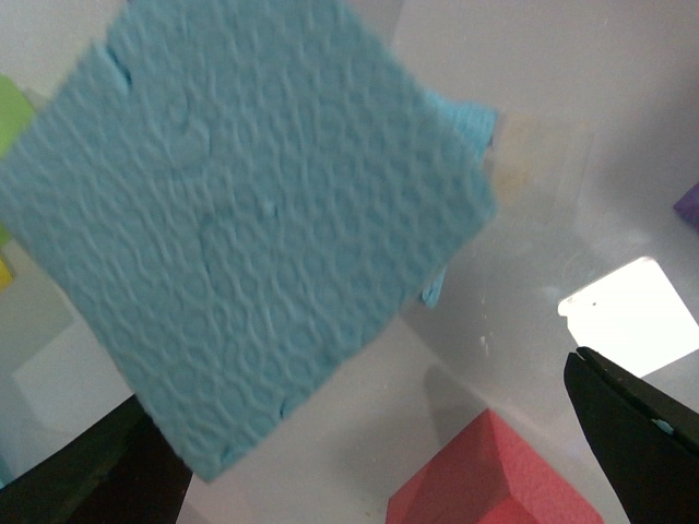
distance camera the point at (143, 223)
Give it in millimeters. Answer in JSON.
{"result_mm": 63}
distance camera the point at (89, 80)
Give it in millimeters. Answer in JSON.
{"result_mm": 62}
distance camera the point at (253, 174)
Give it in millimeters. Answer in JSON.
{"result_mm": 60}
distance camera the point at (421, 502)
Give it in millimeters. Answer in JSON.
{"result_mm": 159}
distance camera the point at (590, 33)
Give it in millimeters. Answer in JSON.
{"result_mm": 165}
